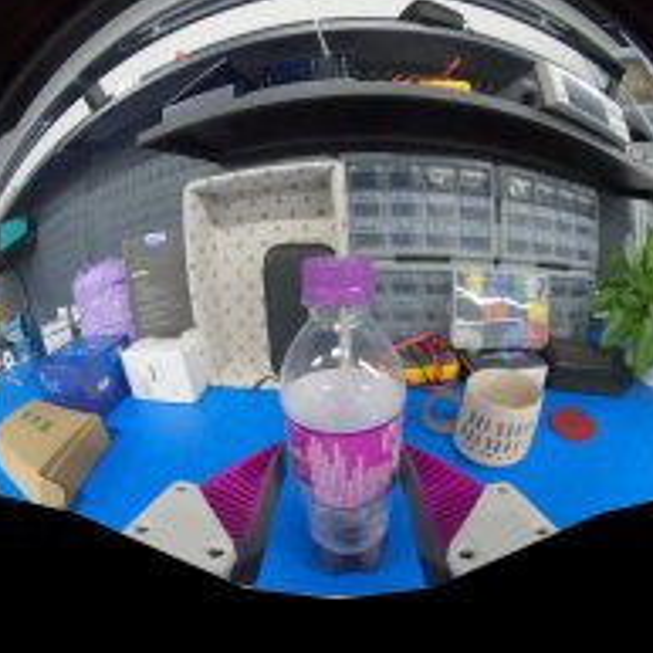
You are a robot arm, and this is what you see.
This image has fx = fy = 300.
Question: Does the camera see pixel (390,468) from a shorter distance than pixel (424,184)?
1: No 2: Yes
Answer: 2

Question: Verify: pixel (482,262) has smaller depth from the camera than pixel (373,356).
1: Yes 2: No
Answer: 2

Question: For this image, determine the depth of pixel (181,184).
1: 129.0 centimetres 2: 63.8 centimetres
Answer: 2

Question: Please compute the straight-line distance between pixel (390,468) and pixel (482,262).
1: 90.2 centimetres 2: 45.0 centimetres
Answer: 2

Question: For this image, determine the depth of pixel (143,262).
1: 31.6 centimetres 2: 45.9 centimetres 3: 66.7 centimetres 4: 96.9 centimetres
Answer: 2

